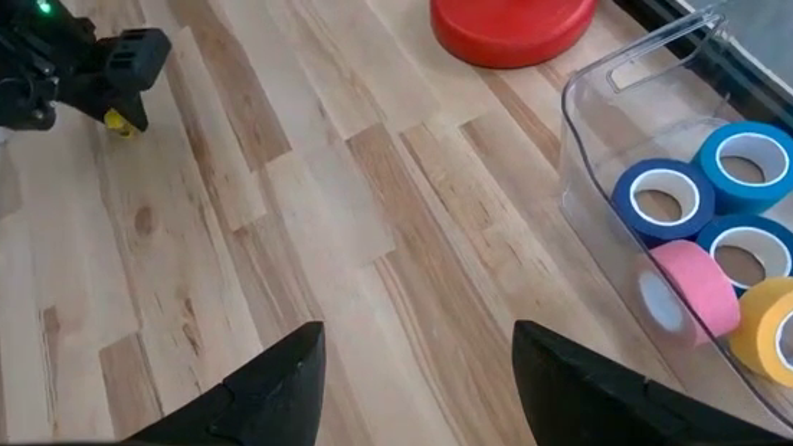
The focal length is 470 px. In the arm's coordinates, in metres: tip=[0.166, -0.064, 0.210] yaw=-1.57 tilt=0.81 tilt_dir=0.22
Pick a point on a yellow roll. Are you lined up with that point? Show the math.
Yellow roll: pixel (780, 297)
Going straight down, the gripper lands at: (472, 424)
Error right in the picture ≈ 0.173 m
Error up in the picture ≈ 0.059 m
Picture right, in the arm's axes = (cos(yaw), sin(yaw)) = (cos(-1.57), sin(-1.57)) = (0.001, -1.000)
Picture up, in the arm's axes = (-sin(yaw), cos(yaw)) = (1.000, 0.001)
Move = error right · picture right + error up · picture up = 0.173 · (0.001, -1.000) + 0.059 · (1.000, 0.001) = (0.059, -0.173) m
Goal = tip + move = (0.166, -0.064) + (0.059, -0.173) = (0.225, -0.237) m
Distance to move = √(0.059² + (-0.173)²) = 0.183 m
Lined up (within 0.02 m)? 0.183 ≥ 0.02, so no
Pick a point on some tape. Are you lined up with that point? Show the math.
Tape: pixel (754, 141)
Going straight down, the gripper lands at: (472, 424)
Error right in the picture ≈ 0.207 m
Error up in the picture ≈ 0.179 m
Picture right, in the arm's axes = (cos(yaw), sin(yaw)) = (cos(-1.57), sin(-1.57)) = (0.001, -1.000)
Picture up, in the arm's axes = (-sin(yaw), cos(yaw)) = (1.000, 0.001)
Move = error right · picture right + error up · picture up = 0.207 · (0.001, -1.000) + 0.179 · (1.000, 0.001) = (0.179, -0.207) m
Goal = tip + move = (0.166, -0.064) + (0.179, -0.207) = (0.345, -0.271) m
Distance to move = √(0.179² + (-0.207)²) = 0.274 m
Lined up (within 0.02 m)? 0.274 ≥ 0.02, so no
